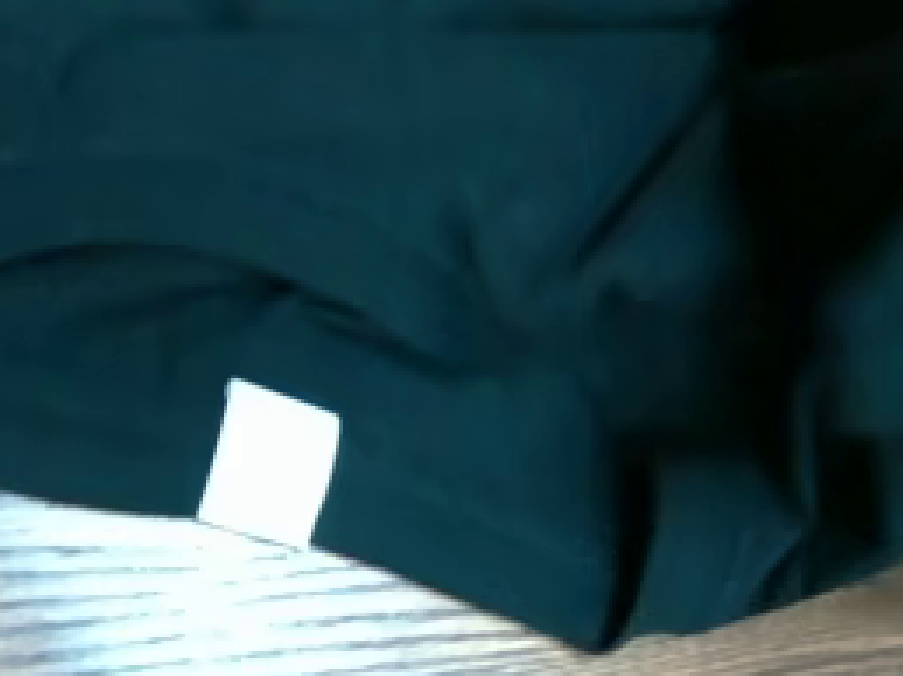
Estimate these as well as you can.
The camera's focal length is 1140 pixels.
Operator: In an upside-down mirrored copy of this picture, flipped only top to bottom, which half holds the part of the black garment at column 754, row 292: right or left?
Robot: right
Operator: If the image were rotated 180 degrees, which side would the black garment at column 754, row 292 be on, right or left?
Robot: left
